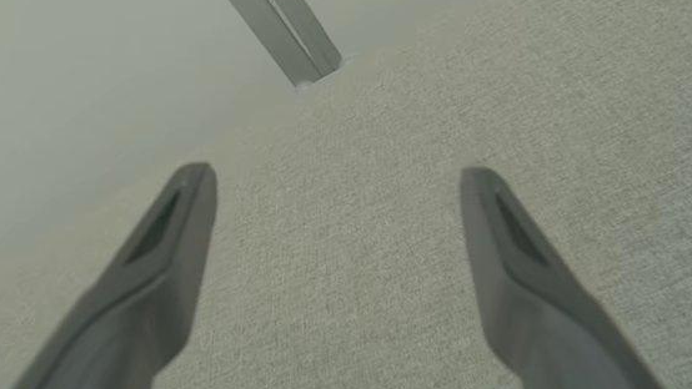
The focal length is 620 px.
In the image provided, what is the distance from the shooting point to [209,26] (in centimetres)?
72.5

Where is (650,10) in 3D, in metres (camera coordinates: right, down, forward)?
(0.150, -0.091, 0.303)

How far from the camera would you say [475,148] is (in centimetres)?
29.6

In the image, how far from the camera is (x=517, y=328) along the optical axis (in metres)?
0.089

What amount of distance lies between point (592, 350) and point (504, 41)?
0.299 m

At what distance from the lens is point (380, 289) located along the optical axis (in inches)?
10.45

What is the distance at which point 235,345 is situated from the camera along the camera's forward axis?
0.287 m

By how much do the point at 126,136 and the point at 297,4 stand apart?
0.984 ft

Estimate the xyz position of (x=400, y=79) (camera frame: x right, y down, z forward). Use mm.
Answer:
(35, -72, 384)

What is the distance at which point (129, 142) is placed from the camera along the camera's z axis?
2.700 ft

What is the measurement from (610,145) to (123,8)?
61.7cm

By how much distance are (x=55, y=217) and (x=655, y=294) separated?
0.872 metres

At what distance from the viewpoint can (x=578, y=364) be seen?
0.254ft

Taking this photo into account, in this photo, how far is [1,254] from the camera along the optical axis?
3.094ft

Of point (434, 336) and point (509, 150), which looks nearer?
point (434, 336)

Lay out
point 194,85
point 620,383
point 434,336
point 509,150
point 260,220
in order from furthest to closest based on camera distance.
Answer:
point 194,85 > point 260,220 > point 509,150 > point 434,336 > point 620,383

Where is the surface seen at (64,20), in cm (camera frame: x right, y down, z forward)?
(-33.8, -20.8, 70.9)

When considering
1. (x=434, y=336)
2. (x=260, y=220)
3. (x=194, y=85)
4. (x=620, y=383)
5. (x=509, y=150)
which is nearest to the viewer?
(x=620, y=383)

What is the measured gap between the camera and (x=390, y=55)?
42.5 cm

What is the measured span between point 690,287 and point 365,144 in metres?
0.184

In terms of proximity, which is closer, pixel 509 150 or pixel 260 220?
pixel 509 150

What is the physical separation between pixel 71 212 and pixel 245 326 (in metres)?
0.701

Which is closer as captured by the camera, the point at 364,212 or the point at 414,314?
the point at 414,314
